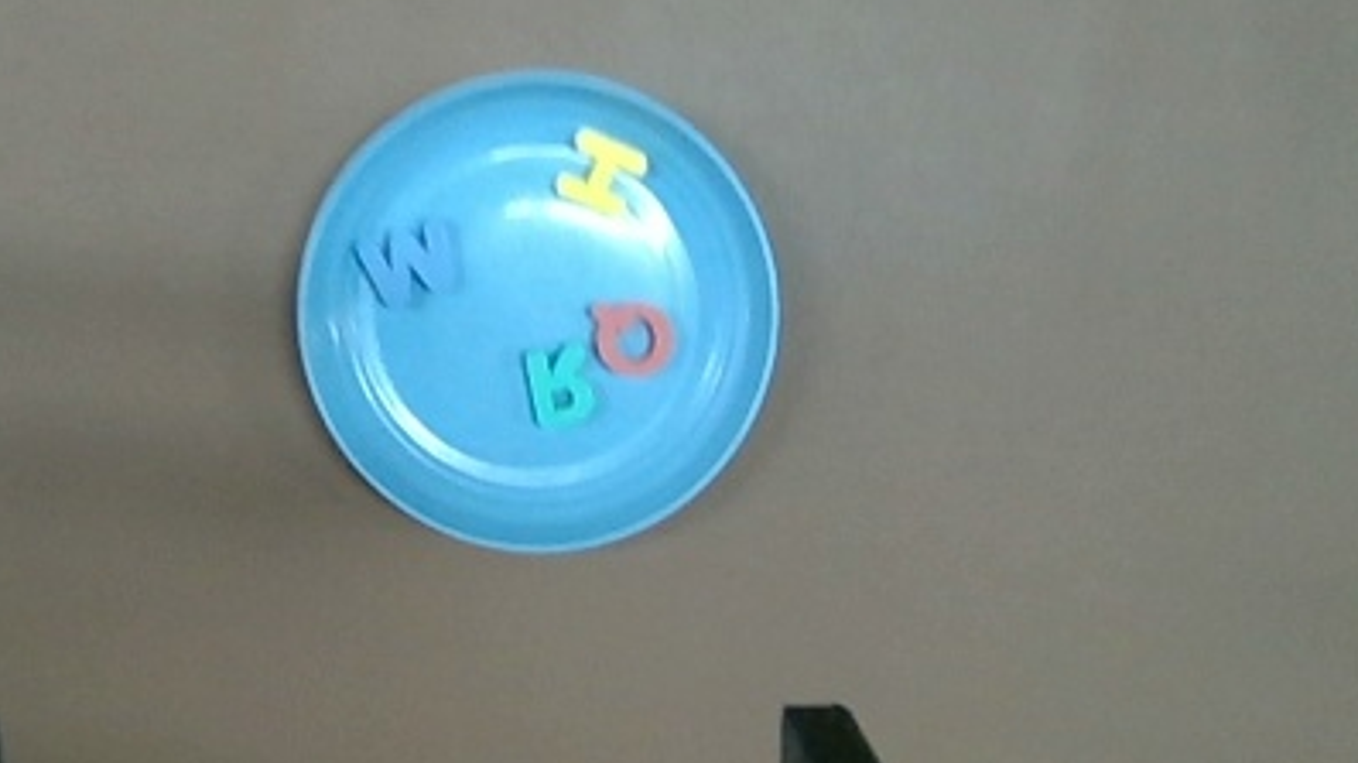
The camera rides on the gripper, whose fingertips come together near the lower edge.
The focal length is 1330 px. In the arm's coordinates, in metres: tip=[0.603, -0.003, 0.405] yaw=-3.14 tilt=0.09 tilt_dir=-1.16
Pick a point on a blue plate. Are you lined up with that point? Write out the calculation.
Blue plate: pixel (538, 282)
Where the gripper would land: (482, 351)
Gap right in the image ≈ 0.024 m
Gap up in the image ≈ 0.029 m
Image right, in the arm's axes = (cos(yaw), sin(yaw)) = (cos(-3.14), sin(-3.14)) = (-1.000, -0.002)
Image up, in the arm's axes = (-sin(yaw), cos(yaw)) = (0.002, -1.000)
Move = gap right × image right + gap up × image up = 0.024 × (-1.000, -0.002) + 0.029 × (0.002, -1.000) = (-0.024, -0.029) m
New position = tip + move = (0.603, -0.003) + (-0.024, -0.029) = (0.579, -0.032) m
Distance to move = √((-0.024)² + (-0.029)²) = 0.038 m
Lined up (within 0.02 m)? 0.038 ≥ 0.02, so no
